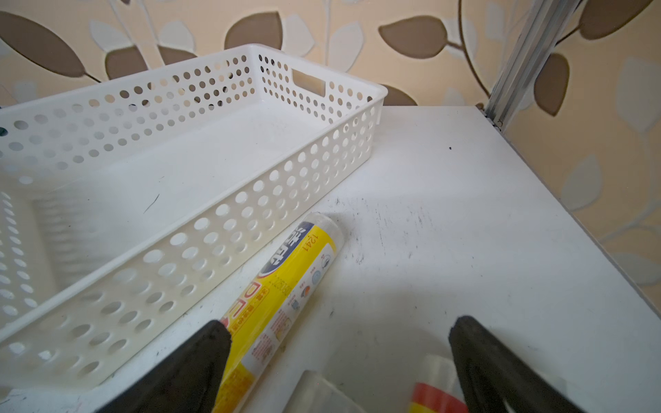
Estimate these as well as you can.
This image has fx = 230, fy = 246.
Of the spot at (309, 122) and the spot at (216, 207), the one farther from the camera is the spot at (309, 122).
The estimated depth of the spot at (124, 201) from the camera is 26 cm.
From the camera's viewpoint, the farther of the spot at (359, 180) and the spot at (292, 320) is the spot at (359, 180).
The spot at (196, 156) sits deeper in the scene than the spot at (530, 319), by 14 cm.
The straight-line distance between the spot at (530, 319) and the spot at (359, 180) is 20 cm.
